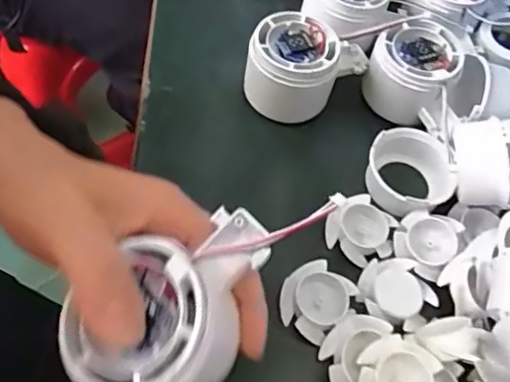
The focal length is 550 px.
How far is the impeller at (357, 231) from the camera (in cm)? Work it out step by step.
Opposite edges: (336, 208), (389, 256)
Actual span: about 4.2 cm
Span in the image = sqrt((389 - 336)^2 + (256 - 208)^2) = 72 px
Depth = focal length * actual span / span in the image = 550 * 4.2 / 72 = 32.1 cm
